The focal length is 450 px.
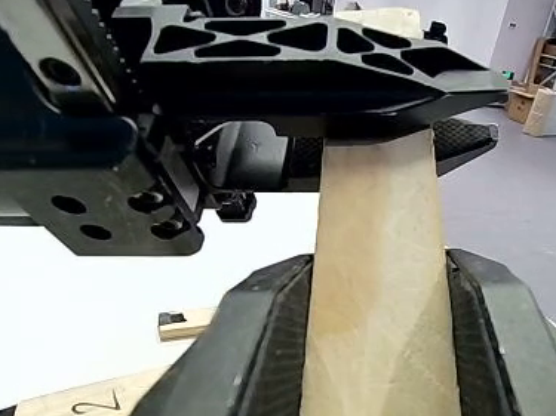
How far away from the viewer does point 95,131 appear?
10.6 cm

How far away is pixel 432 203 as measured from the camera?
0.324ft

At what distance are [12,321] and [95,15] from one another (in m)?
0.386

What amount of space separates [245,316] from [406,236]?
0.041 m

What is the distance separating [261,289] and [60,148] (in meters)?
0.055

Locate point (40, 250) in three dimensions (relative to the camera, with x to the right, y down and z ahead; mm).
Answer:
(-238, 46, 519)

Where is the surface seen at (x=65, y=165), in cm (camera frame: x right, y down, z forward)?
(-4.3, -0.9, 10.5)

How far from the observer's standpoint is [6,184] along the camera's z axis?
4.45 inches

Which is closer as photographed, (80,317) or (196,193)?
(196,193)

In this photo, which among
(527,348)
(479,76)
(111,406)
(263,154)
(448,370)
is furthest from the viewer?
(111,406)

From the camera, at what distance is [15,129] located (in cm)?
11.1

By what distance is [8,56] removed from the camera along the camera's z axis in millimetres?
113

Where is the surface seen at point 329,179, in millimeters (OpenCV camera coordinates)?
(12, -7, 106)

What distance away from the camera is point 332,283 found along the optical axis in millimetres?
93

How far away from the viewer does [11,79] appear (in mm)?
113

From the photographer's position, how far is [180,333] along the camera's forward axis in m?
0.399

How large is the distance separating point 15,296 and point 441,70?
0.444 metres

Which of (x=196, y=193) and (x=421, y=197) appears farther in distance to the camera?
(x=196, y=193)

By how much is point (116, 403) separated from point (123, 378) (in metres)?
0.022

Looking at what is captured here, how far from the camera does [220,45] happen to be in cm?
10.7

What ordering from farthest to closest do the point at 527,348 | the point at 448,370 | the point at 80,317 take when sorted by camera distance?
the point at 80,317 > the point at 448,370 > the point at 527,348

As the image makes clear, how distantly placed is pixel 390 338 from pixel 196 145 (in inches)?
2.91

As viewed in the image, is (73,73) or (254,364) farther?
(73,73)
